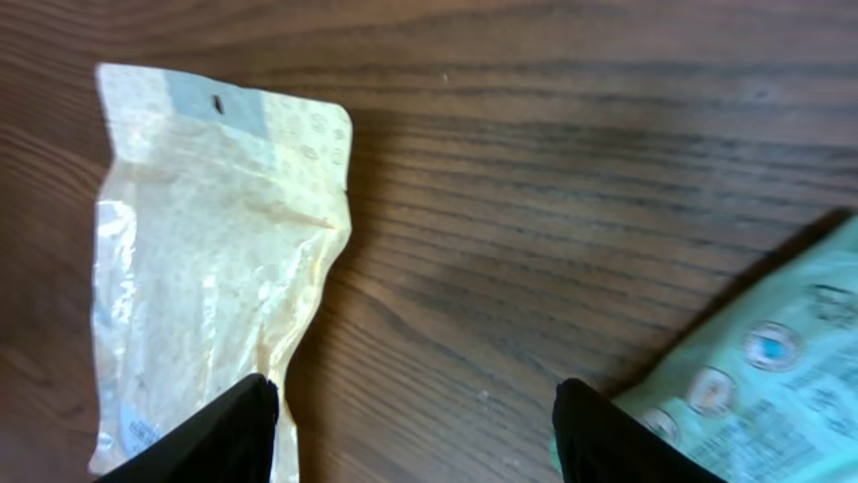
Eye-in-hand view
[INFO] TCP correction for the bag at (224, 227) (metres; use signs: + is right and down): (-0.082, -0.003)
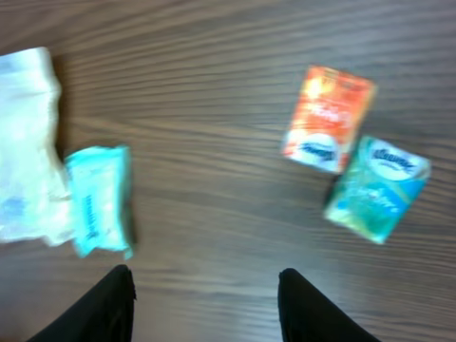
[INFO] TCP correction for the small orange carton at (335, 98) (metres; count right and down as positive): (0.092, -0.023)
